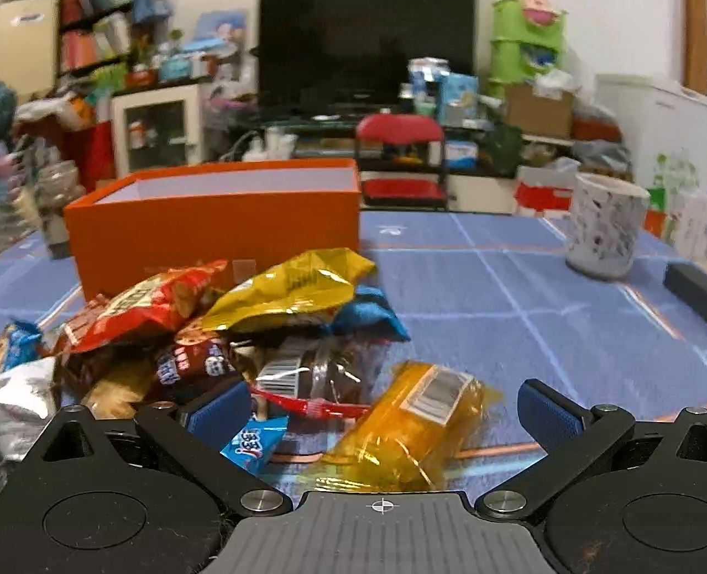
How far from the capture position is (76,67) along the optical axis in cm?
172.3

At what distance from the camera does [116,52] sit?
1676mm

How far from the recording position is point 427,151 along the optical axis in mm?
1663

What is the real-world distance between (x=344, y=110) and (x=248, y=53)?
0.73 m

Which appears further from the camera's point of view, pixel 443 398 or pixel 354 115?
pixel 354 115

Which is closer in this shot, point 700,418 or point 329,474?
point 700,418

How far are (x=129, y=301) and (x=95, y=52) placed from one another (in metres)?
2.37

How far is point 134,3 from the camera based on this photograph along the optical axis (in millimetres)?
1555

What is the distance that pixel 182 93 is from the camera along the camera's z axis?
1574 mm

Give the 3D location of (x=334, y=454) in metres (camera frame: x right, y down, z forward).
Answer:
(-0.011, 0.082, 0.190)

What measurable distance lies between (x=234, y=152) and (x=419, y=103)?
0.81 m

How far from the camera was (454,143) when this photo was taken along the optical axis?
5.055 ft

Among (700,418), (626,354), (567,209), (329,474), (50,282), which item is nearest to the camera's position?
(700,418)

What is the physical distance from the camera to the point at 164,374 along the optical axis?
0.702 ft

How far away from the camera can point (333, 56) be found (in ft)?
5.52

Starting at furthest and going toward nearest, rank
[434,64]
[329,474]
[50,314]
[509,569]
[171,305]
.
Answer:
1. [434,64]
2. [50,314]
3. [171,305]
4. [329,474]
5. [509,569]

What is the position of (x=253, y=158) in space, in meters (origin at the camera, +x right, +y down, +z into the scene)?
(-0.418, -0.526, 1.609)

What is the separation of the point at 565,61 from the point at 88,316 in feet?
7.81

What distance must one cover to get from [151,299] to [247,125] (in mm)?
1627

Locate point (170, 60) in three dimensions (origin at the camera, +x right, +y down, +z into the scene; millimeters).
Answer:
(-845, -1006, 1520)

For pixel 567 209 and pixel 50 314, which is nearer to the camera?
pixel 50 314

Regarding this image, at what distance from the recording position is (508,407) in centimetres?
24.7

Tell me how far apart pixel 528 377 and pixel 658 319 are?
19.9cm
